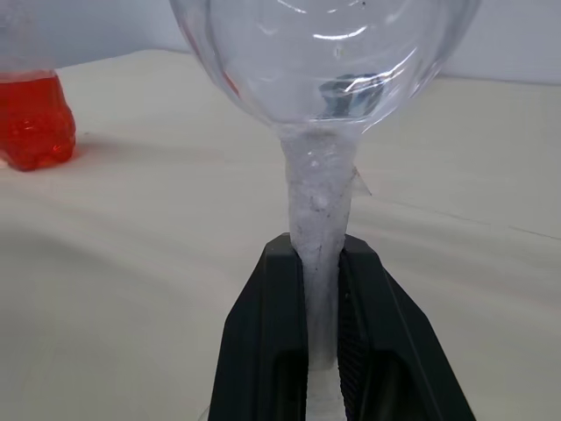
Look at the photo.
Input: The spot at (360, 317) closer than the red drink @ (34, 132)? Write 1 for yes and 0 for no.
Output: 1
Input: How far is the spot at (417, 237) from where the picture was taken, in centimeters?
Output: The camera is 21.6 cm from the spot at (417, 237).
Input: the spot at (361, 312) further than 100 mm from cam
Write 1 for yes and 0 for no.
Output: 0
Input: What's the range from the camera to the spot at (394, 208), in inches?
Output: Looks like 9.5 in.
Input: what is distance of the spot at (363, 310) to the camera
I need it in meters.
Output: About 0.064 m from the camera.
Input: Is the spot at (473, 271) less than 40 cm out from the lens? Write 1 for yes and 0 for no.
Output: 1
